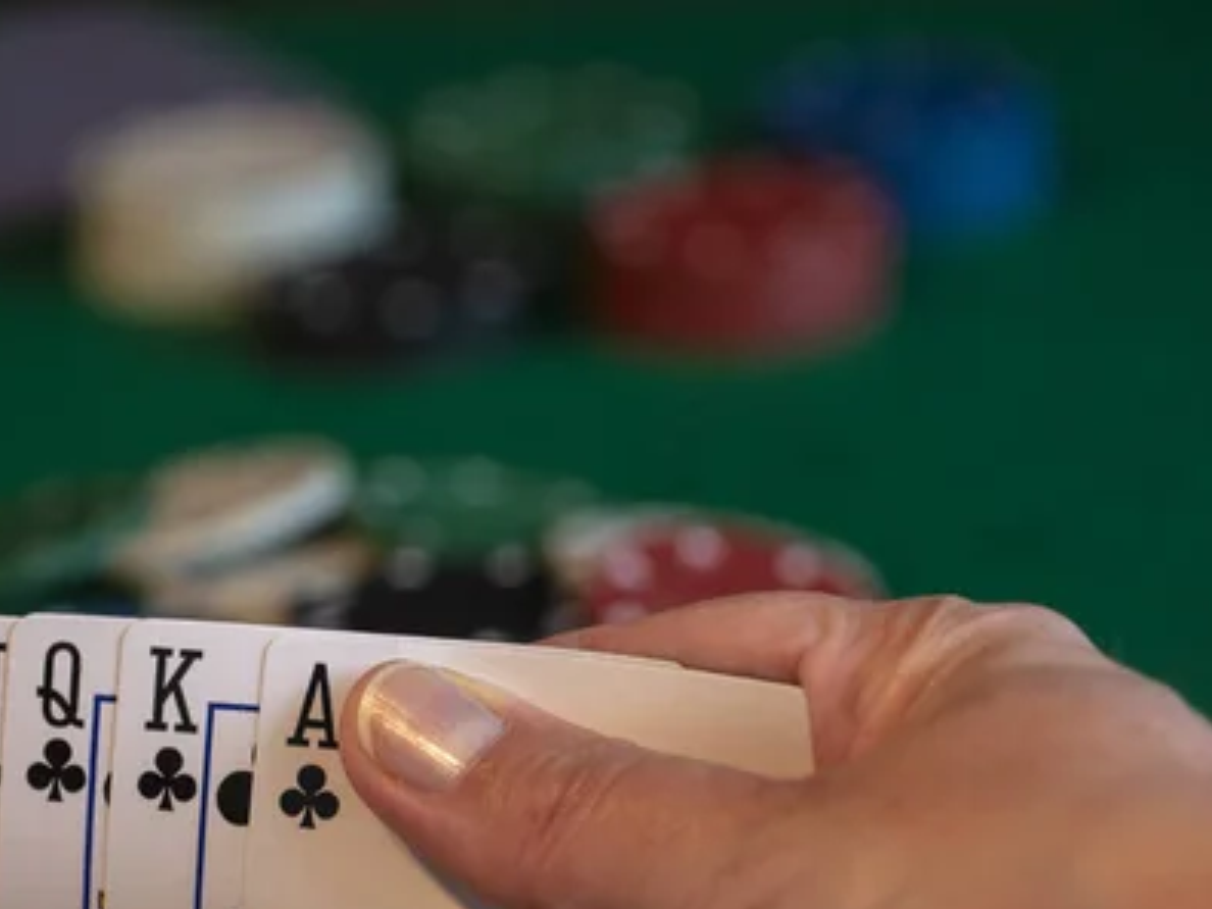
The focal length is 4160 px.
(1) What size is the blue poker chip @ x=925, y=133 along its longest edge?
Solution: I make the blue poker chip @ x=925, y=133 about 4 cm.
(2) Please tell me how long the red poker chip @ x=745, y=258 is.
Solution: It measures roughly 4 cm.
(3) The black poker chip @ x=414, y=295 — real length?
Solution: About 4 cm, I think.
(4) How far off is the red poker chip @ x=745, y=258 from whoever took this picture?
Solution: Approximately 57 cm.
